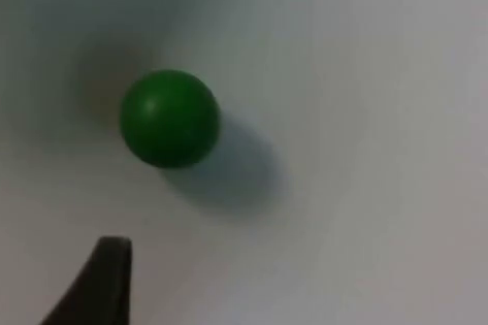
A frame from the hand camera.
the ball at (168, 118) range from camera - 24.9 centimeters
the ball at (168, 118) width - 4.2 centimeters
